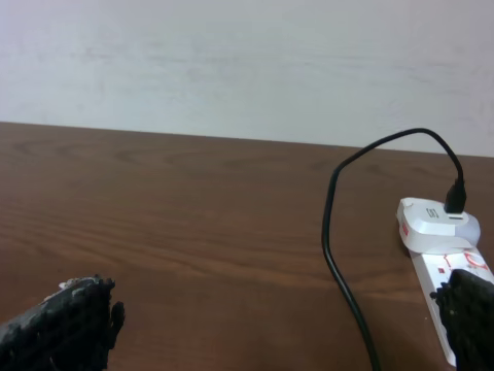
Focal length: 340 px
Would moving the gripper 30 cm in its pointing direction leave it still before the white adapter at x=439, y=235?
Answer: No
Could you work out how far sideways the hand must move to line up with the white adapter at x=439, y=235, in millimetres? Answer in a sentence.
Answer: The TCP must translate sideways to align with the white adapter at x=439, y=235, by 166 mm right.
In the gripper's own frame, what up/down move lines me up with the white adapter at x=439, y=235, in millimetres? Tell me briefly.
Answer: It's 109 mm down in the gripper's frame.
